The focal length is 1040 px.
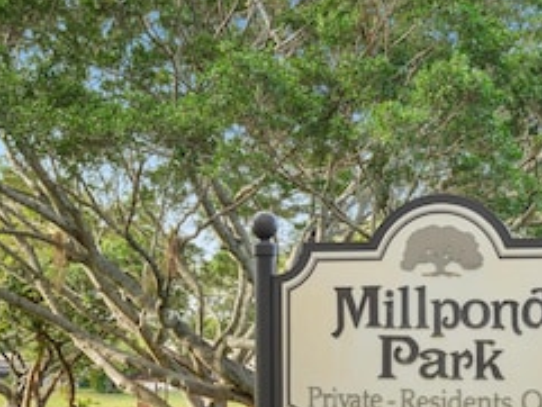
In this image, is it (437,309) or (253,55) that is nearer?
(437,309)

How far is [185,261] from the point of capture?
1970cm

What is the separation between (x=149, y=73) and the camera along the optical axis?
14049 mm

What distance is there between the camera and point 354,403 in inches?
198

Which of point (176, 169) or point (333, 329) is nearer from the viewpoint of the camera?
point (333, 329)

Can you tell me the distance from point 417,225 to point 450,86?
7713 millimetres

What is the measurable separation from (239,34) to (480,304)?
10.6m

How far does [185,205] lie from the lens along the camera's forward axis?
1883 centimetres

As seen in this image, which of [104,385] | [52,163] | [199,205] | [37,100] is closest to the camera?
[37,100]

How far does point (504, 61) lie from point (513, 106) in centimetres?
111

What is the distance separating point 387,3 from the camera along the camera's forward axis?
13379 millimetres

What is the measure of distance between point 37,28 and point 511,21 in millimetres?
7559

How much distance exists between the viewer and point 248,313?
21.0m

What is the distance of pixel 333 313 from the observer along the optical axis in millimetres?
5114

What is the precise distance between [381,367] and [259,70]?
25.5 feet

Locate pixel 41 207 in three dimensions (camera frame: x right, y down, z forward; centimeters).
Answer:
(-331, 9, 1542)

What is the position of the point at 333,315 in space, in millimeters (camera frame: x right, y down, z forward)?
(311, 555, 5113)

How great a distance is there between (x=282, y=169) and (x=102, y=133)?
2.68 metres

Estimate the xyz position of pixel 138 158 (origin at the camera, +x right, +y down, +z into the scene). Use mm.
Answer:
(-1791, -594, 14463)

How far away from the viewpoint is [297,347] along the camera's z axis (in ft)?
16.9

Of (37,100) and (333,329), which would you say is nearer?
(333,329)

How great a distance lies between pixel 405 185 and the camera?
14.4 metres

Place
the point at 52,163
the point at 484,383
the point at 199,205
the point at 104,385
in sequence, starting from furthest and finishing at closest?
the point at 104,385 > the point at 199,205 > the point at 52,163 > the point at 484,383
